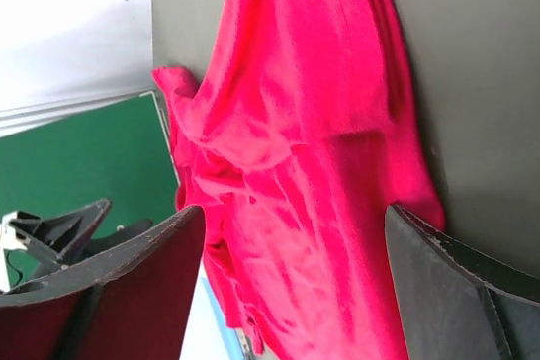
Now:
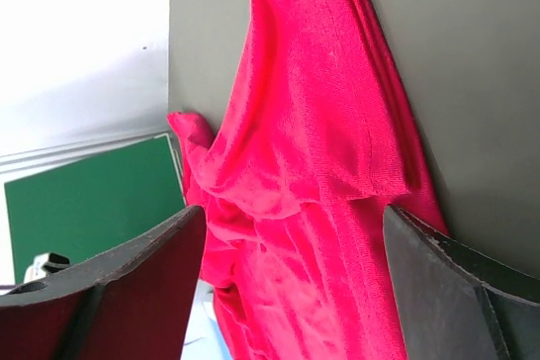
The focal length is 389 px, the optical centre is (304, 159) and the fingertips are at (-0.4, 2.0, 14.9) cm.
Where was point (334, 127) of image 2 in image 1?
[323, 64]
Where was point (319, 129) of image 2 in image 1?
[307, 66]
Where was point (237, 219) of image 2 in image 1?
[226, 173]
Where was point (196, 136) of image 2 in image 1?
[182, 89]
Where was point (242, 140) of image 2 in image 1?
[230, 85]
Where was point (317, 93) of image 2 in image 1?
[304, 26]
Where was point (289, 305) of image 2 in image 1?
[278, 256]
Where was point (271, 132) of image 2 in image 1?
[259, 74]
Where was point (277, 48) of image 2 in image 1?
out of view
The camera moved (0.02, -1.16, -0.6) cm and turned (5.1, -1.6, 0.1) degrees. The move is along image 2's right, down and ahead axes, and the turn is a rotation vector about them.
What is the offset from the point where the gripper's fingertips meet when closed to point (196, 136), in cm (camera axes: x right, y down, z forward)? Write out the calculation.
In image 1: (182, 89)
Lens distortion: small, but there's too little parallax to triangulate reliably
Depth ≈ 39.3 cm
Right of the camera = (x - centre x) × depth / focal length = (196 - 304) × 39.3 / 389 = -10.9 cm
Down from the camera = (y - centre y) × depth / focal length = (136 - 159) × 39.3 / 389 = -2.3 cm
Offset = (right, down, depth) - fingertips = (-10.9, -2.3, 39.3) - (-0.4, 2.0, 14.9) = (-10.5, -4.3, 24.4) cm
Between the fingers? no
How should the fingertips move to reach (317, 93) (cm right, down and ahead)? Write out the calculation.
In image 1: (304, 26)
Lens distortion: small
Corrected for the turn = (304, 26) rotated by (-5.1, 1.6, -0.1) degrees = (315, 64)
Parallax in y = 64 - 93 = -29 px
Pixels from centre = 64 - 159 = -95 px
Depth = (focal length × move down - pixels from centre × move ahead) / parallax = (389 × (-1.16) - (-95) × (-0.6)) / (-29) = (-451.24 - 57) / (-29) = -508.24 / (-29) = 17.5 cm
Right of the camera = (x - centre x) × depth / focal length = (317 - 304) × 17.5 / 389 = 0.6 cm
Down from the camera = (y - centre y) × depth / focal length = (93 - 159) × 17.5 / 389 = -3.0 cm
Offset = (right, down, depth) - fingertips = (0.6, -3.0, 17.5) - (-0.4, 2.0, 14.9) = (1.0, -5.0, 2.6) cm
Between the fingers? no
